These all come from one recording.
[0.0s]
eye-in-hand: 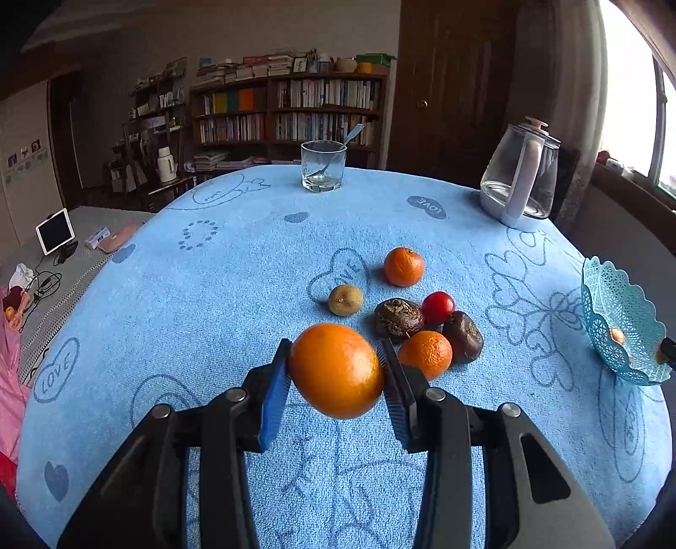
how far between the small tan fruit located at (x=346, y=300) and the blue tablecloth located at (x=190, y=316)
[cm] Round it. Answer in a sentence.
The small tan fruit located at (x=346, y=300) and the blue tablecloth located at (x=190, y=316) are 13 cm apart.
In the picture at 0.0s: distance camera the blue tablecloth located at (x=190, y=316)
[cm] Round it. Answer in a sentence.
The distance between the camera and the blue tablecloth located at (x=190, y=316) comes out to 20 cm.
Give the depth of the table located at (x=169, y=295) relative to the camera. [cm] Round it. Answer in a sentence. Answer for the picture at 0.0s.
The camera is separated from the table located at (x=169, y=295) by 21 cm.
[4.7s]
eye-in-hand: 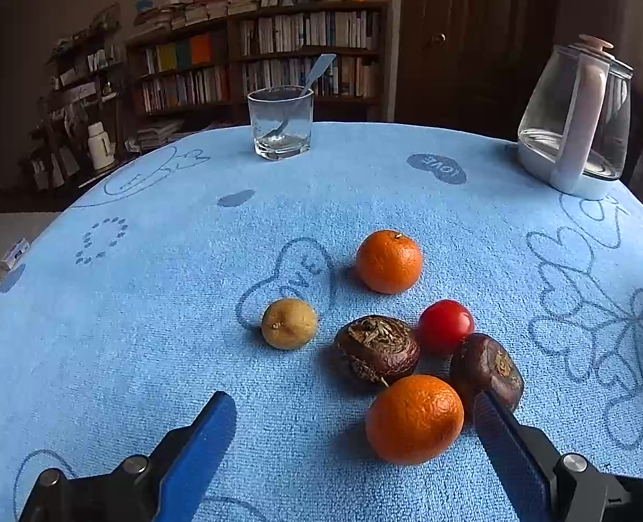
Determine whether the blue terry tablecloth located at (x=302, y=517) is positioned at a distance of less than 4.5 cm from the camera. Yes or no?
no
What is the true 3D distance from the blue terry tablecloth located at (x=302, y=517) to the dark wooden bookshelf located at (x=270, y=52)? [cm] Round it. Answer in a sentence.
The distance separating the blue terry tablecloth located at (x=302, y=517) and the dark wooden bookshelf located at (x=270, y=52) is roughly 194 cm.
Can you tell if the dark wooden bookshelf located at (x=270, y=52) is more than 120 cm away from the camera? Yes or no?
yes
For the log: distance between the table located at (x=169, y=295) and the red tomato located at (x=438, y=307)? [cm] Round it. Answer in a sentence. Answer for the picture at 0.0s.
Going straight from the table located at (x=169, y=295) to the red tomato located at (x=438, y=307) covers 24 cm.
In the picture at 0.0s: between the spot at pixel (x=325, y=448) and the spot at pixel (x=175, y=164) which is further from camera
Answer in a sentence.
Between the spot at pixel (x=325, y=448) and the spot at pixel (x=175, y=164), the more distant from the lens is the spot at pixel (x=175, y=164).
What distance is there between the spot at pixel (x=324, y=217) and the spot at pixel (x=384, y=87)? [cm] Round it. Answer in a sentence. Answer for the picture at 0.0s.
The real-world distance between the spot at pixel (x=324, y=217) and the spot at pixel (x=384, y=87) is approximately 158 cm.
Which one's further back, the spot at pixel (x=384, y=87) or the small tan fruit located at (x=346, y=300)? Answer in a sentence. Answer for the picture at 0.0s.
Looking at the spot at pixel (x=384, y=87) and the small tan fruit located at (x=346, y=300), the one further back is the spot at pixel (x=384, y=87).
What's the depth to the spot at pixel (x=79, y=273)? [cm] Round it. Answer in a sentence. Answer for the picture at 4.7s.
Along the camera's viewing axis, the spot at pixel (x=79, y=273) is 22 cm out.
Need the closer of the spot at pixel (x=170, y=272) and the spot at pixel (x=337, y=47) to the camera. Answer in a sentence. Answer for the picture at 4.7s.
Comparing how far the spot at pixel (x=170, y=272) and the spot at pixel (x=337, y=47) are from the camera, the nearer is the spot at pixel (x=170, y=272).
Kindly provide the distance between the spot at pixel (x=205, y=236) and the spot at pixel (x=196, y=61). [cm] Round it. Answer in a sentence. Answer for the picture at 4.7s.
Between the spot at pixel (x=205, y=236) and the spot at pixel (x=196, y=61), the distance is 199 cm.
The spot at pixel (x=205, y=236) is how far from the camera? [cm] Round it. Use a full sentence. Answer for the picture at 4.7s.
The distance between the camera and the spot at pixel (x=205, y=236) comes out to 25 cm.
